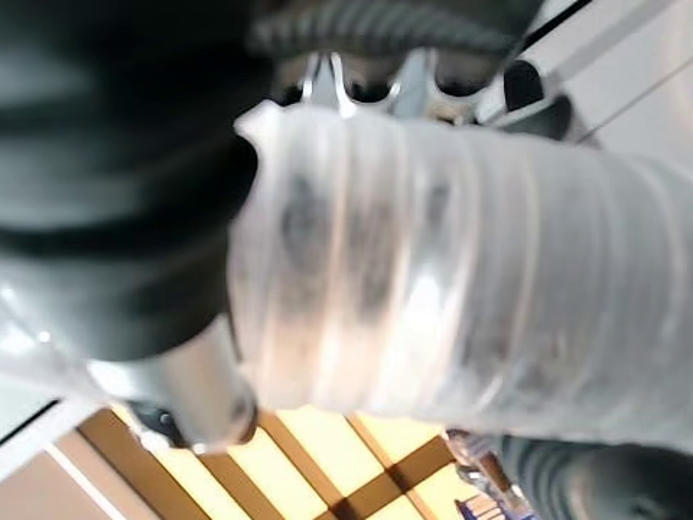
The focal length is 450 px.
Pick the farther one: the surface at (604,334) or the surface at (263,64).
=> The surface at (604,334)
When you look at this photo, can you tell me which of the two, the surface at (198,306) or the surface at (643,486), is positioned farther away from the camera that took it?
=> The surface at (643,486)
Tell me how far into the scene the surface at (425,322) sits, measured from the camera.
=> Approximately 96 mm
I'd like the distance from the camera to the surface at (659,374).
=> Approximately 107 mm
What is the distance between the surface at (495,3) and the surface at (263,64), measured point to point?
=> Approximately 37 mm
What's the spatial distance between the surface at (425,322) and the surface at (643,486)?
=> Approximately 119 mm
